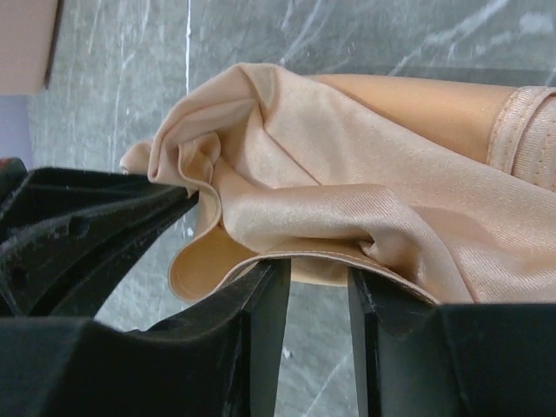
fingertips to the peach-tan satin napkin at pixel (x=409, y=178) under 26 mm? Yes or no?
no
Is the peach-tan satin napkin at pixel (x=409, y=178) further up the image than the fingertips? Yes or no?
yes
